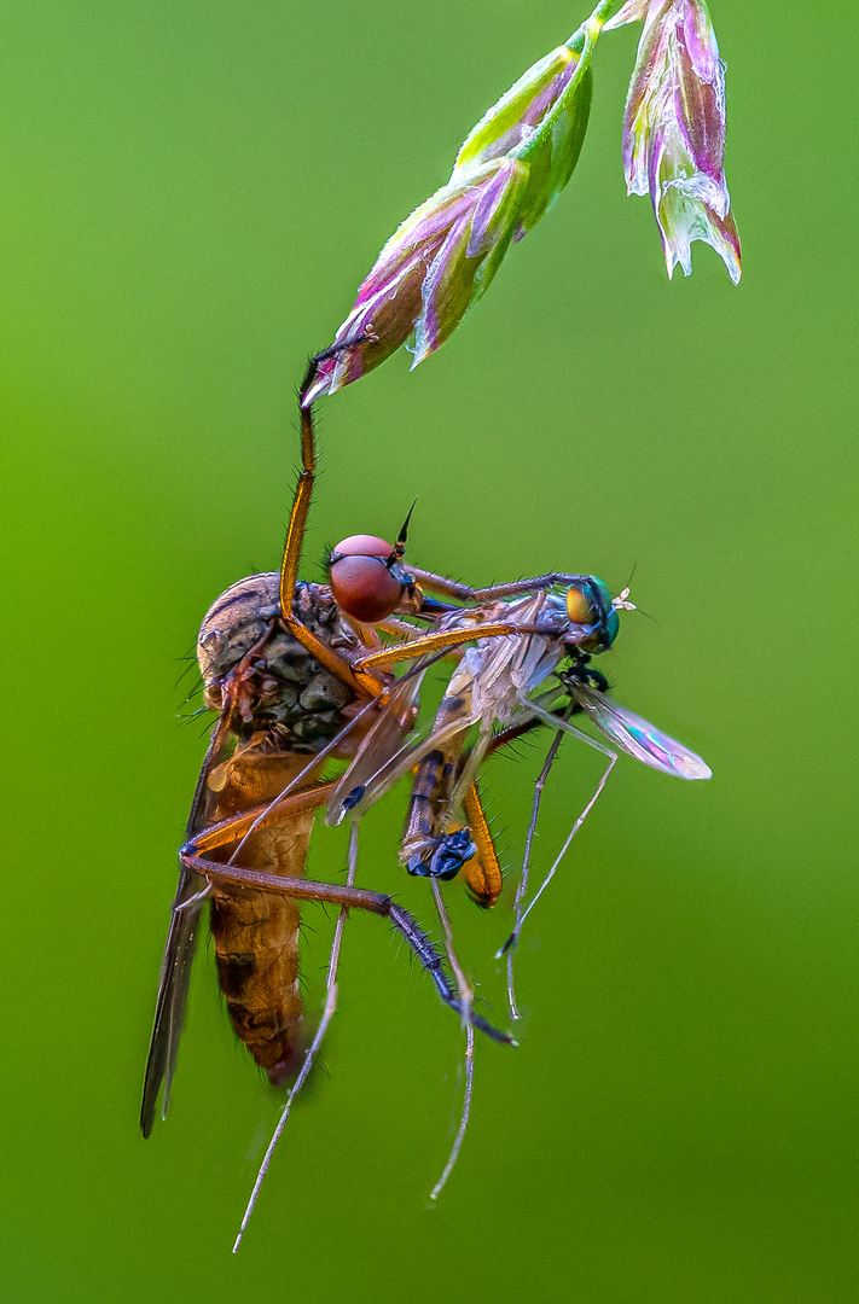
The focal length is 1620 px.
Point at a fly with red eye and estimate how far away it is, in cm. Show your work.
Location: (278, 779)
Opposite edges: (147, 1130), (337, 348)
Apparent size = √((337 - 147)² + (1130 - 348)²) = 805 px
Actual size ≈ 1.6 cm
Depth = focal length · actual size / apparent size = 1620 · 1.6 / 805 = 3.2 cm
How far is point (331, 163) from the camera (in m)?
0.04
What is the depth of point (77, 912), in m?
0.04
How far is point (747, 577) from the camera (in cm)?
3.7
